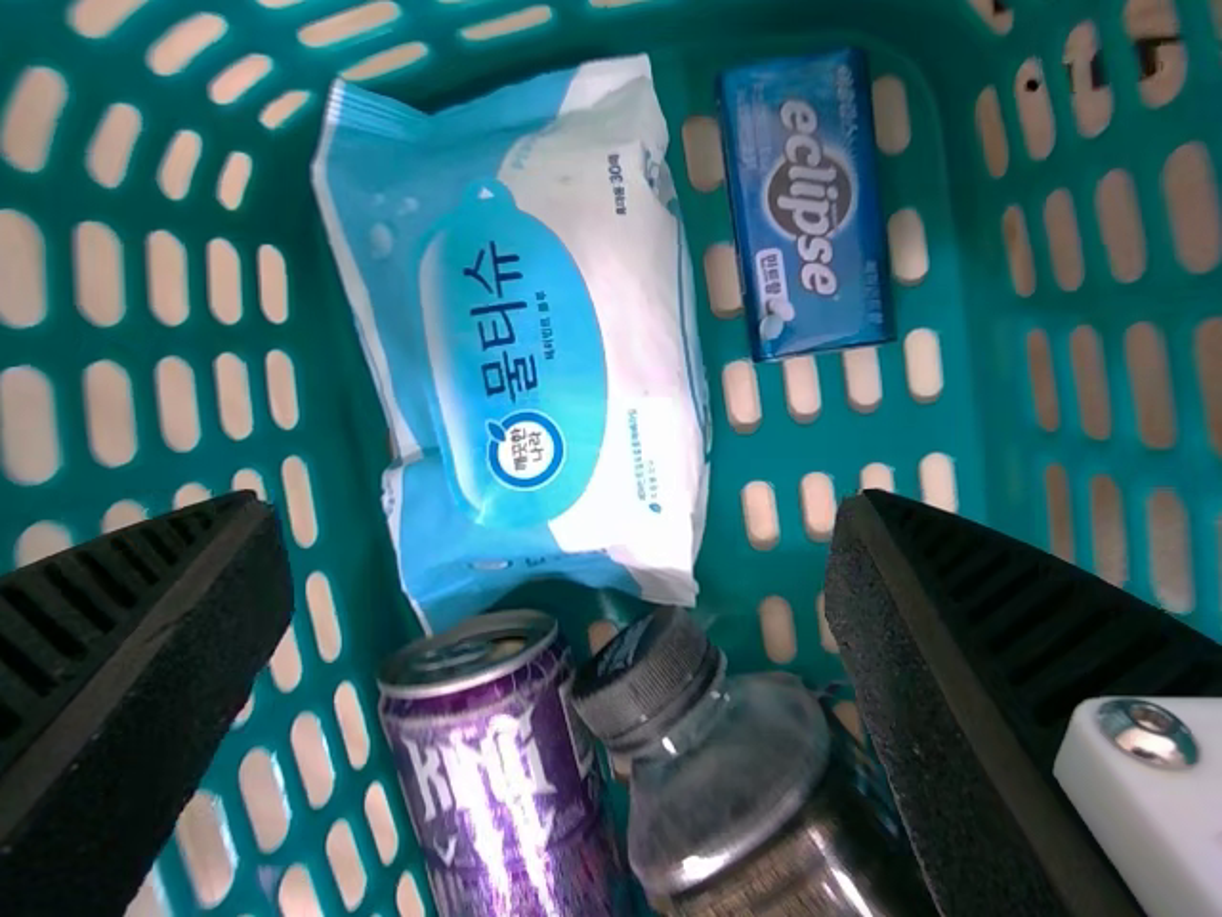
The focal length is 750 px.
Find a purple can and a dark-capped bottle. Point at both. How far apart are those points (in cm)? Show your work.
Purple can: at (501, 774), depth: about 19.3 cm
Dark-capped bottle: at (736, 774), depth: about 18.2 cm
Gap in the image plane: about 6.0 cm
Depth gap = 19.3 - 18.2 = 1.1 cm
Distance = sqrt(gap in the image plane^2 + depth gap^2) = sqrt(6.0^2 + 1.1^2) = 6.1 cm
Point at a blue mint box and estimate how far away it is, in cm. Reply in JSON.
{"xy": [806, 209], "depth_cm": 19.5}
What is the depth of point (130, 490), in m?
0.162
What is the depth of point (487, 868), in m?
0.194
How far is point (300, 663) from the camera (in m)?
0.205
